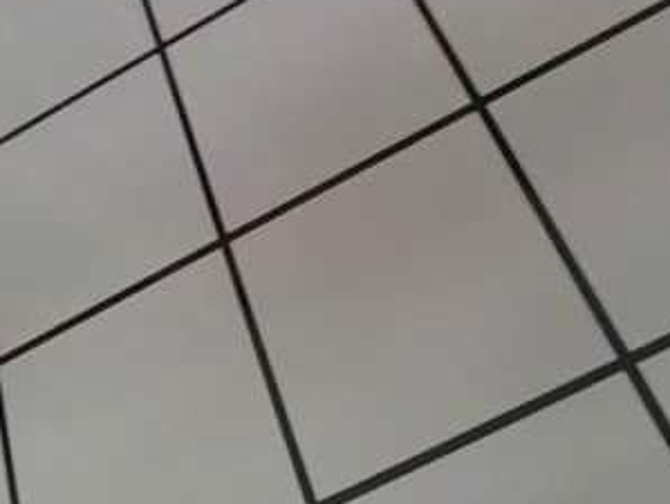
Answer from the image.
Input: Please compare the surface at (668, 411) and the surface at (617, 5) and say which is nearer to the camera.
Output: the surface at (668, 411)
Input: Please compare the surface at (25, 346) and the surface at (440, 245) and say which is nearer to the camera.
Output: the surface at (440, 245)
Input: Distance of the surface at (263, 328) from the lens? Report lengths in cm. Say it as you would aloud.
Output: twenty-nine centimetres
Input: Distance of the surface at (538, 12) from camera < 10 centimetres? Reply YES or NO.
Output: NO
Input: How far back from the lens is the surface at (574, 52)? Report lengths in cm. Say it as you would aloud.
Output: twenty-nine centimetres
